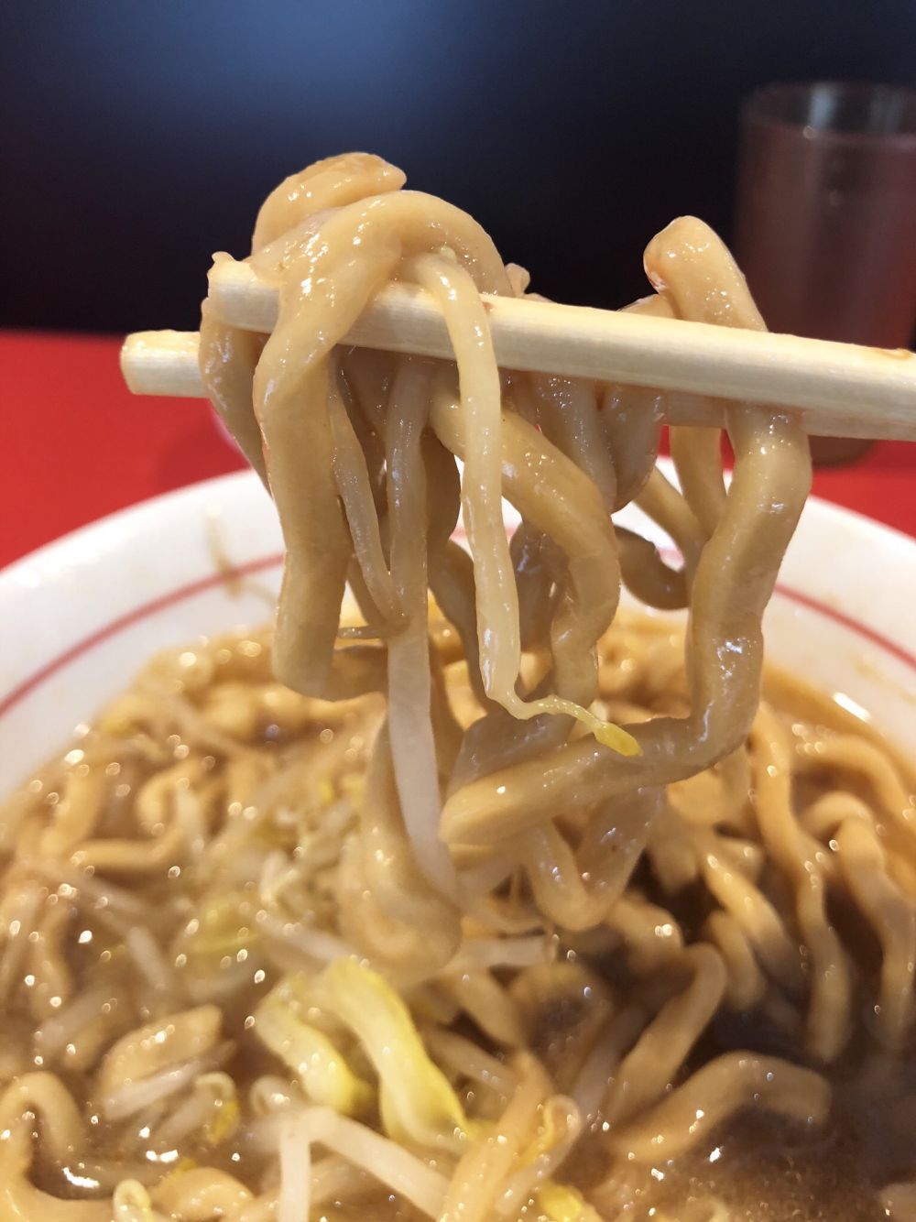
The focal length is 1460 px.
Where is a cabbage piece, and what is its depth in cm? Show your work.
Position in the image: (392, 1056)
Opposite edges: (336, 961), (451, 1146)
Apparent size = sqrt((451 - 336)^2 + (1146 - 961)^2) = 218 px
Physical size ≈ 3.6 cm
Depth = focal length * physical size / apparent size = 1460 * 3.6 / 218 = 24.1 cm
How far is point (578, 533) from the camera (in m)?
0.196
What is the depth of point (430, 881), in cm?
23.3
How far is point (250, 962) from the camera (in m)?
0.265
